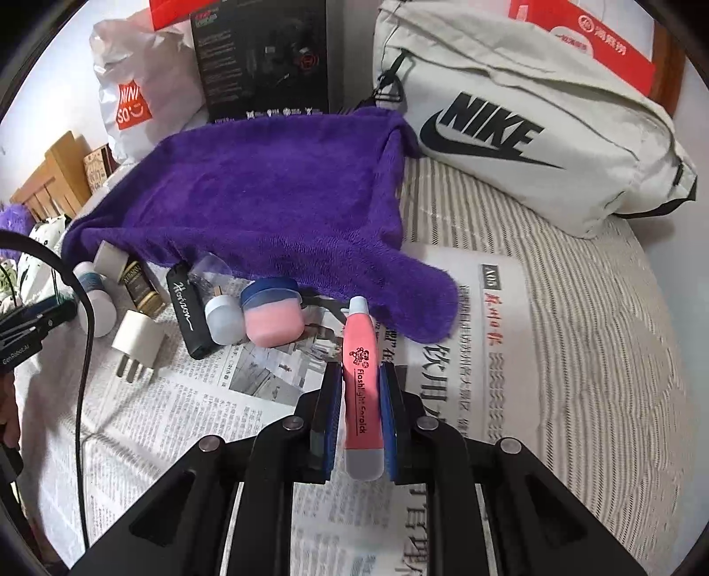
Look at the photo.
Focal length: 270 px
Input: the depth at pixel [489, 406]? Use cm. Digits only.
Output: 12.8
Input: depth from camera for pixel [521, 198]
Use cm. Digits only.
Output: 22.2
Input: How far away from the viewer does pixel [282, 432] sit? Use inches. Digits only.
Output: 2.8
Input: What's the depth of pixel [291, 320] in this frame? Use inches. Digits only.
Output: 5.6
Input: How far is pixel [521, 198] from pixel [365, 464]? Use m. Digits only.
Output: 0.263
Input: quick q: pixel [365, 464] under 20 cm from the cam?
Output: Yes
